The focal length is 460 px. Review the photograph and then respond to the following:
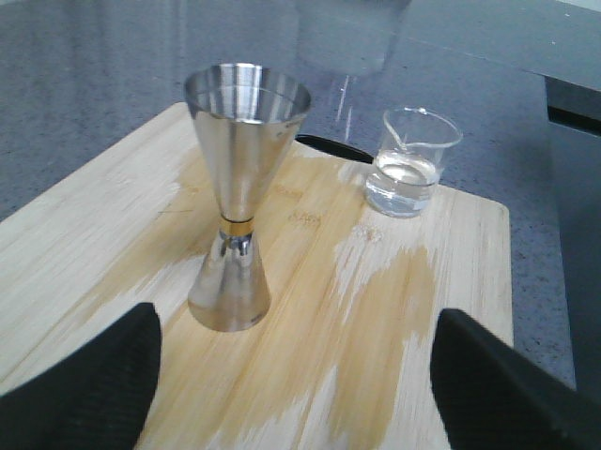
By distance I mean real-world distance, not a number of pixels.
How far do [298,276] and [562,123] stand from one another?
0.601m

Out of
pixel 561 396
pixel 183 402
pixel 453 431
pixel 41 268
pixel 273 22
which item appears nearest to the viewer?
pixel 561 396

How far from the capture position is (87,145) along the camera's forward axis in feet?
1.145

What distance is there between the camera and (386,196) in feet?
1.016

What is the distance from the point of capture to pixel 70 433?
0.234 feet

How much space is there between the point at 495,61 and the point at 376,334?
22.58 inches

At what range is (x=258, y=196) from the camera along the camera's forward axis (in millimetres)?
184

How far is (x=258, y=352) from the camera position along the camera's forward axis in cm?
21.3

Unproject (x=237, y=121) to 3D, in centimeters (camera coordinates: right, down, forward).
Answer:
(-2.1, -2.8, 15.2)

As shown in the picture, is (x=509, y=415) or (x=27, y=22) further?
(x=27, y=22)

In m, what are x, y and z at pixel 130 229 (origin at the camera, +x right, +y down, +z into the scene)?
(-0.097, 0.013, 0.264)

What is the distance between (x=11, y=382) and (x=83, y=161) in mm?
184

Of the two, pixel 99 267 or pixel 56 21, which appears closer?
pixel 99 267

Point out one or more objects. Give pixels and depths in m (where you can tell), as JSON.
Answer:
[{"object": "beaker", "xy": [410, 162]}, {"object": "jigger", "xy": [239, 193], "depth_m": 0.178}]

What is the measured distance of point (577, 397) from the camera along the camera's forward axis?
3.09 inches

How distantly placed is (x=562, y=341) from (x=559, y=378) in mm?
28

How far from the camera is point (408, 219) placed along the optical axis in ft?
1.035

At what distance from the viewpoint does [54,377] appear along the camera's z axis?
0.258ft
